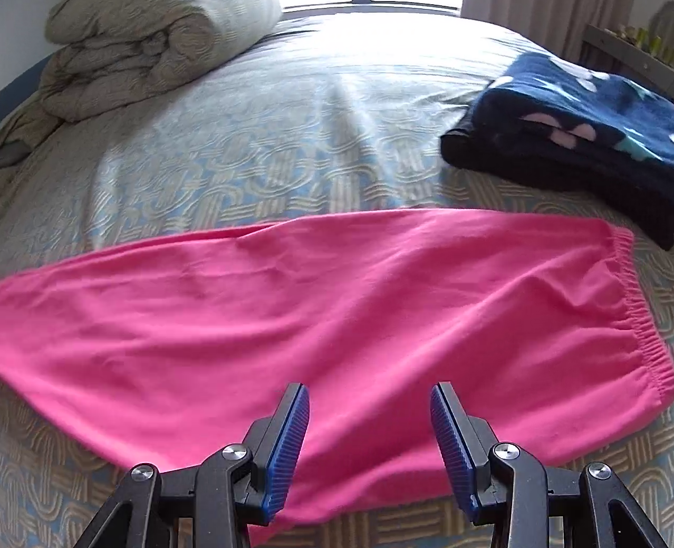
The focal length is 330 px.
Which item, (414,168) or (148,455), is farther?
(414,168)

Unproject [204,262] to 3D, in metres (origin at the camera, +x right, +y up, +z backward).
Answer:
(-0.103, 0.011, -0.240)

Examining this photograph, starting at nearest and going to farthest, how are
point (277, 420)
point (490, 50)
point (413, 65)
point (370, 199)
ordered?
1. point (277, 420)
2. point (370, 199)
3. point (413, 65)
4. point (490, 50)

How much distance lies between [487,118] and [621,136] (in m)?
0.132

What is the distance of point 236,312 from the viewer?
0.210m

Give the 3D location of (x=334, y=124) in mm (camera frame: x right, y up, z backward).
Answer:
(-7, 175, -353)

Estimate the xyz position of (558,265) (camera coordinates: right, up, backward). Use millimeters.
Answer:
(148, 9, -183)

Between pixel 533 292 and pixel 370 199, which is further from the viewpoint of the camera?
pixel 370 199

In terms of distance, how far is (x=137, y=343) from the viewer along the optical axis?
0.666 feet

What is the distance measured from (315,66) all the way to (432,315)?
0.541m

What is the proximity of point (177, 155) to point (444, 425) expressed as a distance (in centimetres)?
42.3

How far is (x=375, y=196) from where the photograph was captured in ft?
0.867

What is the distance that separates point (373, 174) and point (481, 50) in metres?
0.646

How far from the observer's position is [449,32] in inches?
29.25

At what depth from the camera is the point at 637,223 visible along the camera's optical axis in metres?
0.231

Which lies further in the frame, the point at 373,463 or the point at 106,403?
the point at 106,403

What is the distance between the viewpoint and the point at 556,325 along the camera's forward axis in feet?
0.536

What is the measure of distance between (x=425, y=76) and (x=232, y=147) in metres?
0.330

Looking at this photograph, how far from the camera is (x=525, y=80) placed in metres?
0.257

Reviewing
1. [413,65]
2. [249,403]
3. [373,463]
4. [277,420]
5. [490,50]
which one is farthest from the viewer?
[490,50]

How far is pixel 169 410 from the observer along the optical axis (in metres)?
0.171

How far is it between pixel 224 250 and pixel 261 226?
1.34 inches

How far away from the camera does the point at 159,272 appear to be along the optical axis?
23.8 cm
